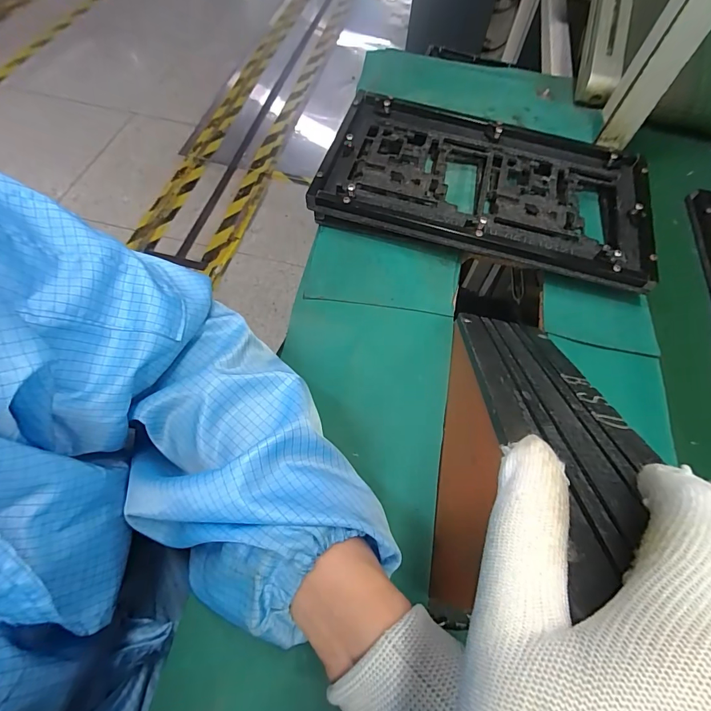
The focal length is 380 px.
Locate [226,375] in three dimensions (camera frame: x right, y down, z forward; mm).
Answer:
(-80, 12, 241)

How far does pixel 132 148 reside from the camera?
1616mm

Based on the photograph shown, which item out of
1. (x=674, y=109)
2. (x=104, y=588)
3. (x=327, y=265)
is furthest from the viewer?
(x=674, y=109)

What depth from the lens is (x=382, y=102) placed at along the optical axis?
439mm

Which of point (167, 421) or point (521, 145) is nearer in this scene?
point (167, 421)

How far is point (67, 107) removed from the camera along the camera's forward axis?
1.610 meters

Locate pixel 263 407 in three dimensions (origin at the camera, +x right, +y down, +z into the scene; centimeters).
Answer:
(-5.8, 3.3, 24.8)

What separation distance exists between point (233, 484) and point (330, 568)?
6.8 centimetres

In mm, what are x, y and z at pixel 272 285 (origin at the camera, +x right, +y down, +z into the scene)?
(-270, -229, 1271)

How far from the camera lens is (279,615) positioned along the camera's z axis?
0.692 feet

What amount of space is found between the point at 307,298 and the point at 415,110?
27.5 centimetres

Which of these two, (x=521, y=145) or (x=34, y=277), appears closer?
(x=34, y=277)

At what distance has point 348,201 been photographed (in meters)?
0.370

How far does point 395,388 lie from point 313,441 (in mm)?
108

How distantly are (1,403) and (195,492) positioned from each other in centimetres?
9.5

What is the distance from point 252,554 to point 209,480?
0.158 ft

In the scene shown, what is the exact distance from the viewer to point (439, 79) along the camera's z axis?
0.546 m

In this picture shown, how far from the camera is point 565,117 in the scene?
0.503 metres

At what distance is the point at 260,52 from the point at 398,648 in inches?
95.77

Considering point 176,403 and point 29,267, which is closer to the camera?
point 29,267

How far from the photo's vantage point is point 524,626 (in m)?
0.099

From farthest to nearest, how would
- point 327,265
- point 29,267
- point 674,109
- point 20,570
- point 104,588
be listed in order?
1. point 674,109
2. point 327,265
3. point 104,588
4. point 29,267
5. point 20,570

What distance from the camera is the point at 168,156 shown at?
157.2 cm
